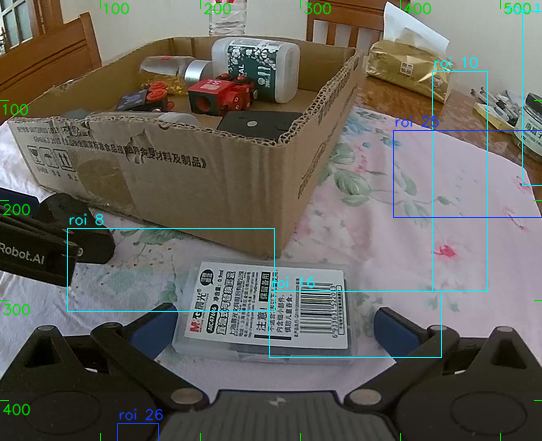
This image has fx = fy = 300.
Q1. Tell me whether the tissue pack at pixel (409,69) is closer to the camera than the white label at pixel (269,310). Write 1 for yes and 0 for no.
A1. 0

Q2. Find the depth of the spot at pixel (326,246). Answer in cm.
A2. 18.3 centimetres

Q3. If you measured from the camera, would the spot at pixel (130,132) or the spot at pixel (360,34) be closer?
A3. the spot at pixel (130,132)

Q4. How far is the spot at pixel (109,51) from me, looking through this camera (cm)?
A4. 146.7 centimetres

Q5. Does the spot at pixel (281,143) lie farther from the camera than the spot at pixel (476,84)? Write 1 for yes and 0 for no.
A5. 0

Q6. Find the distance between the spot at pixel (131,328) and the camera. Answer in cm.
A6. 9.5 centimetres

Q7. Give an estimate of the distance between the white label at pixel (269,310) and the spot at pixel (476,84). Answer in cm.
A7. 131.4 centimetres

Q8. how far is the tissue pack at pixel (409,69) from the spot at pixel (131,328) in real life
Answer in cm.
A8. 46.3 centimetres

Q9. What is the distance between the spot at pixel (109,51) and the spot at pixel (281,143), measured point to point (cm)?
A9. 197.0 centimetres

